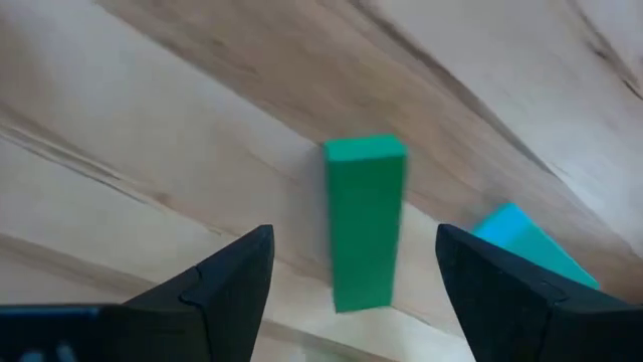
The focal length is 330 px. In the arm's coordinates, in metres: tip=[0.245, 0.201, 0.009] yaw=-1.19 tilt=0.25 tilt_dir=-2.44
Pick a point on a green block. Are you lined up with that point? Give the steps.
Green block: at (364, 221)
Where the gripper would land: (355, 219)
Error right in the image ≈ 0.003 m
Error up in the image ≈ -0.002 m
Image right, in the arm's axes = (cos(yaw), sin(yaw)) = (cos(-1.19), sin(-1.19)) = (0.372, -0.928)
Image up, in the arm's axes = (-sin(yaw), cos(yaw)) = (0.928, 0.372)
Move = error right * image right + error up * image up = 0.003 * (0.372, -0.928) + (-0.002) * (0.928, 0.372) = (-0.001, -0.004) m
Goal = tip + move = (0.245, 0.201) + (-0.001, -0.004) = (0.244, 0.197) m
Distance to move = sqrt((-0.001)^2 + (-0.004)^2) = 0.004 m
Lined up (within 0.02 m)? 0.004 < 0.02, so yes
